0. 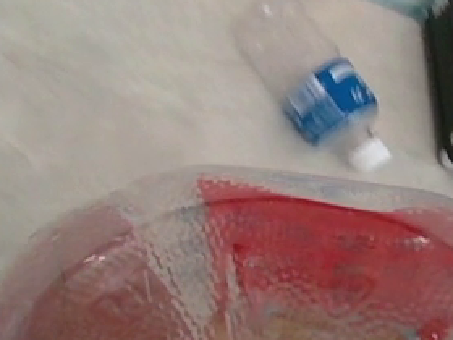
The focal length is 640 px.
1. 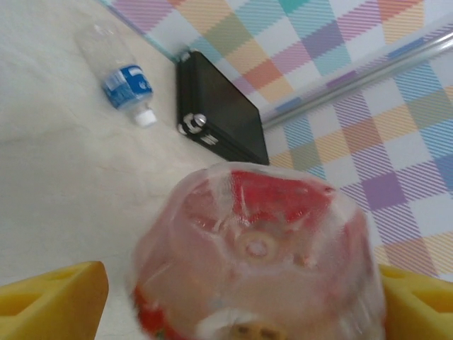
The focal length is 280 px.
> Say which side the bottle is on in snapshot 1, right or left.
left
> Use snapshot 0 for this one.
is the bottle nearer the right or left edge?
right
